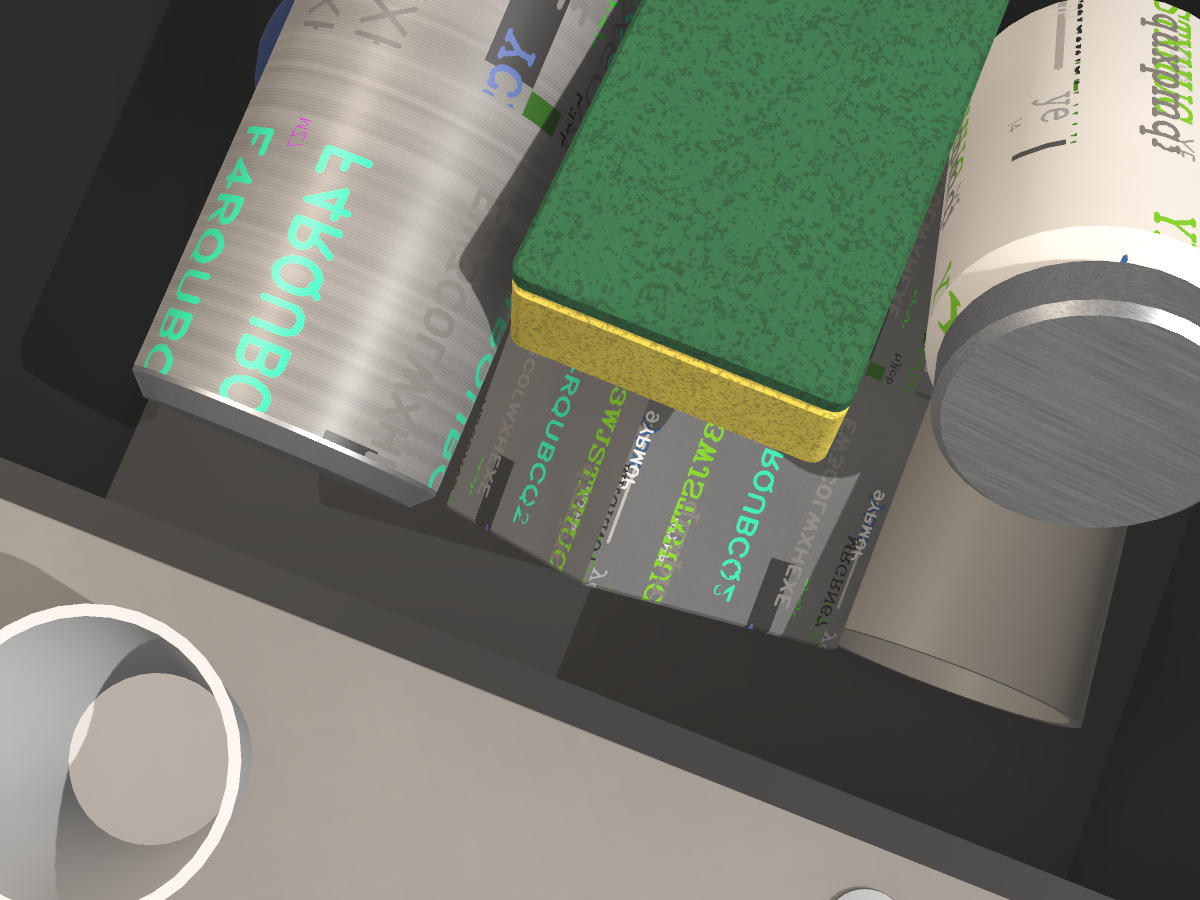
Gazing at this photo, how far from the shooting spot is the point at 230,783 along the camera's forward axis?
1.374ft

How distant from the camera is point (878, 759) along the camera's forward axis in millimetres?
492

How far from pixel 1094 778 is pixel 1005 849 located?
0.105 feet

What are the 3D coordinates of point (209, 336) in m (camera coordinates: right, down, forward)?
(-0.074, -0.021, 0.335)

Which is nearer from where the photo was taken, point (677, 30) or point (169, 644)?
point (677, 30)

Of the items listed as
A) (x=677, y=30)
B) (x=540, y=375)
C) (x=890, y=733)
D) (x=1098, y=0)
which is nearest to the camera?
(x=677, y=30)

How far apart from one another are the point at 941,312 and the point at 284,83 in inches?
5.37

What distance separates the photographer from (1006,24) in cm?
42.9

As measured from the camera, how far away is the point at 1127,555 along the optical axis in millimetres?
502

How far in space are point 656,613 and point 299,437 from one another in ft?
0.616

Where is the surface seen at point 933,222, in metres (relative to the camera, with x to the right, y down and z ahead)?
(0.079, -0.054, 0.421)

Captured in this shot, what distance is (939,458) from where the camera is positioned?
44.4 cm

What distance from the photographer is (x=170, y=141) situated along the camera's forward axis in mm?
444

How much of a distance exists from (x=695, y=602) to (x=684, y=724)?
93 millimetres

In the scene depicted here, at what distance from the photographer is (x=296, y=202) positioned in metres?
0.336

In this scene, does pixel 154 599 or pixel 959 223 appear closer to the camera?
pixel 959 223

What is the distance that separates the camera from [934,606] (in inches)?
16.85
